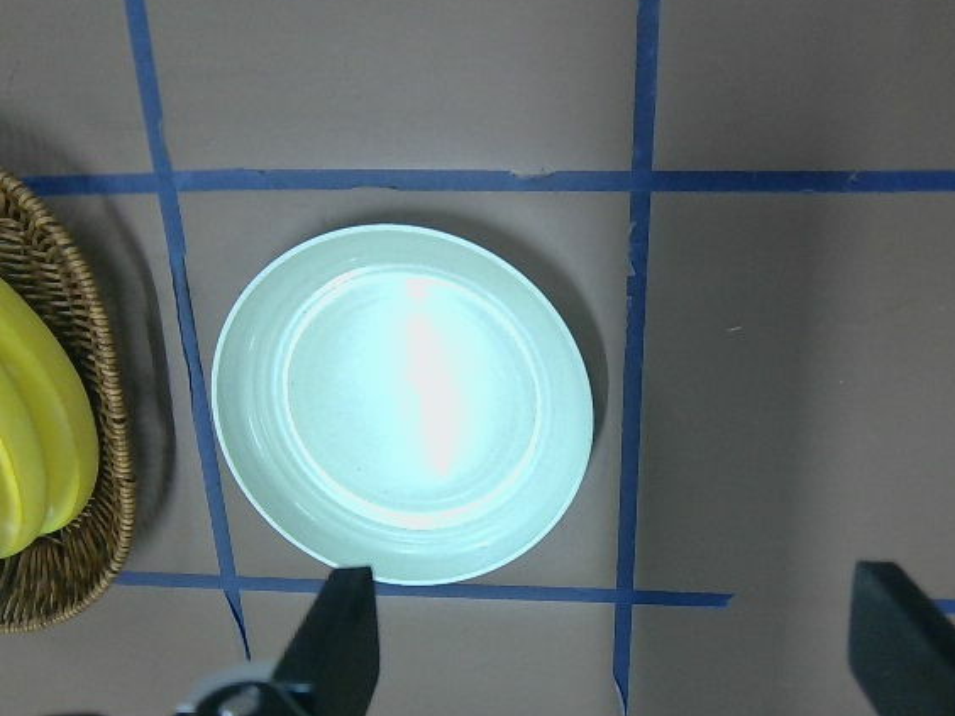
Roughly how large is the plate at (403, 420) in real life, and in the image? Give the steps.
Real size ≈ 19.5 cm
Edge pixels: (212, 404), (590, 404)
Size in pixels = 590 - 212 = 378 px
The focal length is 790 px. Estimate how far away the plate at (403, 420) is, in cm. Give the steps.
Depth = focal length × real size / size in pixels = 790 × 19.5 / 378 = 40.8 cm
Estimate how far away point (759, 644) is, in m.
0.467
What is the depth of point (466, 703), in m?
0.497
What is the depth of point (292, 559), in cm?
46.8
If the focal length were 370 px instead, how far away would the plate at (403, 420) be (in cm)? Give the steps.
Depth = focal length × real size / size in pixels = 370 × 19.5 / 378 = 19.1 cm
